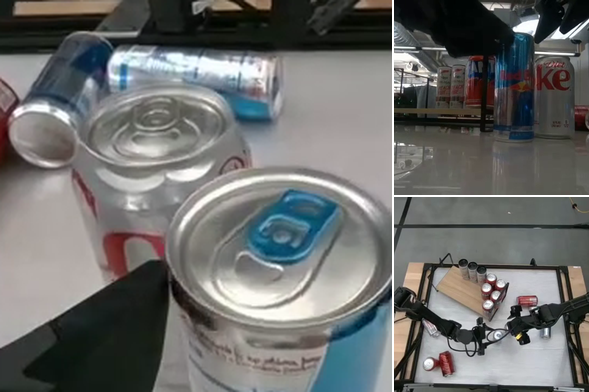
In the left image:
Can you tell me whether pixel (311, 192) or the upright blue-and-silver can @ (277, 303) is closer to the camera?
(1) pixel (311, 192) (2) the upright blue-and-silver can @ (277, 303)
(2) the upright blue-and-silver can @ (277, 303)

Identify whichever of pixel (365, 381) and pixel (8, 352) lies farther from the camera.
(1) pixel (8, 352) (2) pixel (365, 381)
(2) pixel (365, 381)

distance camera pixel (208, 38)
(1) 20.2 inches (2) 36.5 inches
(1) 20.2 inches

